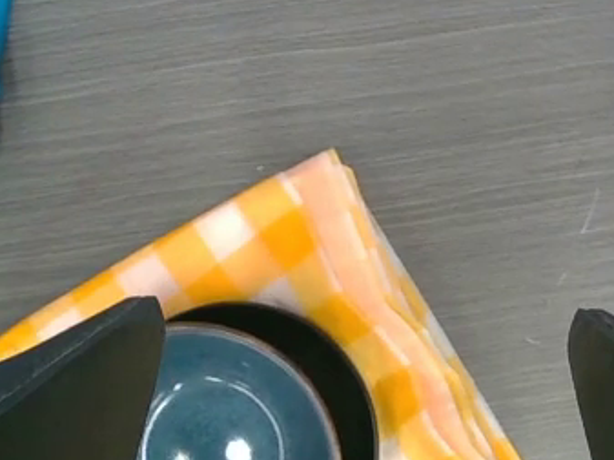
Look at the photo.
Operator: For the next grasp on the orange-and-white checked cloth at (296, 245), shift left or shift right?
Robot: Left
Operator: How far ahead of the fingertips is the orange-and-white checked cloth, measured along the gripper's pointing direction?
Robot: 157 mm
